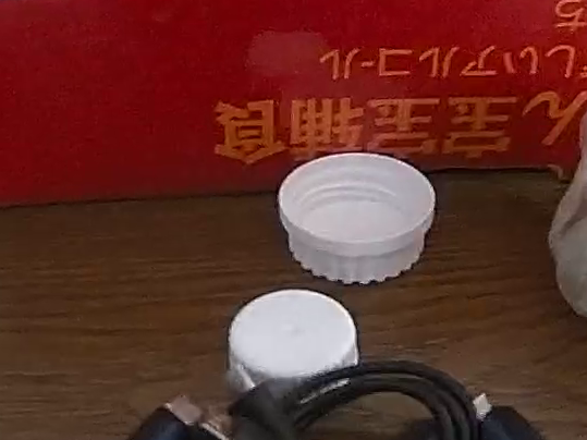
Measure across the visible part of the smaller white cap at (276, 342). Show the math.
Physical size ≈ 3.1 cm
Endpoints: (227, 362), (349, 313)
Size in the image = √((349 - 227)² + (362 - 313)²) = 131 px
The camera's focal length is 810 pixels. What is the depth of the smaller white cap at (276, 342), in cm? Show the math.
Distance from the camera = focal length · physical size / size in the image = 810 · 3.1 / 131 = 19.2 cm
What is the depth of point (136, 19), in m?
0.204
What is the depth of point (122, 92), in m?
0.218
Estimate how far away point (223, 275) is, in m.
0.220
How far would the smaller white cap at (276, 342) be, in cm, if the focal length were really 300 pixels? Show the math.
Distance from the camera = focal length · physical size / size in the image = 300 · 3.1 / 131 = 7.1 cm
